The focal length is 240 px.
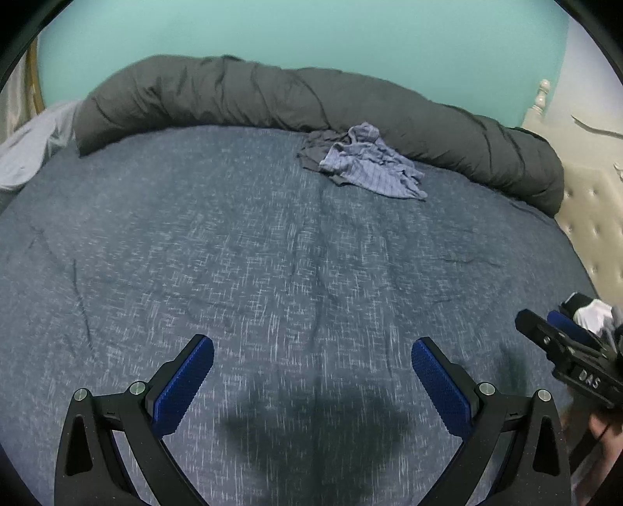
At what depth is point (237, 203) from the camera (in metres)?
0.329

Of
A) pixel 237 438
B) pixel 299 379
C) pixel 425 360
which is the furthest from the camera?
pixel 299 379

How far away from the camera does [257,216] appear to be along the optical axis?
321mm

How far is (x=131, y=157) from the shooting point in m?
0.372

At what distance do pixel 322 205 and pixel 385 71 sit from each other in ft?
2.197

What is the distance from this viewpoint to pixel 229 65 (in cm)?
44.6

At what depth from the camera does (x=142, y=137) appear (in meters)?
0.424

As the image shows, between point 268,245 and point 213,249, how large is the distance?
0.068m

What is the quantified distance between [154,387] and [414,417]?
22.8cm

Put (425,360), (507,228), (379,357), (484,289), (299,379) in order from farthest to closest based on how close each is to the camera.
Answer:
1. (507,228)
2. (484,289)
3. (379,357)
4. (299,379)
5. (425,360)

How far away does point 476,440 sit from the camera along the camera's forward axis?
0.041 m

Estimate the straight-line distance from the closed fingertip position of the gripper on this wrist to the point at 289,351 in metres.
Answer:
0.099

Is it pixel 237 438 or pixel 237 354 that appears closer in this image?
pixel 237 438

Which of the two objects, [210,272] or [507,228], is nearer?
[210,272]

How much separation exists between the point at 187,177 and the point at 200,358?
359mm

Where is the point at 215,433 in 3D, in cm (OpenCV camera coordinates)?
(-8.1, 14.0, 15.4)

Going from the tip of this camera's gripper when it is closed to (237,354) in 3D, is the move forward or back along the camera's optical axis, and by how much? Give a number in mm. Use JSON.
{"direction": "forward", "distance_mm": 73}

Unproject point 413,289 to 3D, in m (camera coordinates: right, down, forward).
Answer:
(0.130, 0.031, 0.290)

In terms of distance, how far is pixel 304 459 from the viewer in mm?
154

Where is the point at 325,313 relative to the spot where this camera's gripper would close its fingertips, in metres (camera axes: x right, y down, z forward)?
(0.015, 0.015, 0.119)

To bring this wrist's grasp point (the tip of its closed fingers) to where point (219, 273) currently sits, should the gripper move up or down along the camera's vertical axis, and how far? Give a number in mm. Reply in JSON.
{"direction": "up", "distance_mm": 27}

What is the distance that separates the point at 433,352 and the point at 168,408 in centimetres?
10.8

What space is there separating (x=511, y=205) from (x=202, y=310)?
835mm

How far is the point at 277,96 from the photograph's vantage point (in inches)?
18.10

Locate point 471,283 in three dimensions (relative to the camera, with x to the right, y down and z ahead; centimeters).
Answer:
(24.9, 2.8, 31.6)

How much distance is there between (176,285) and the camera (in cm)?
23.3

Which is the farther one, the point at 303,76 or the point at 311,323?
the point at 303,76
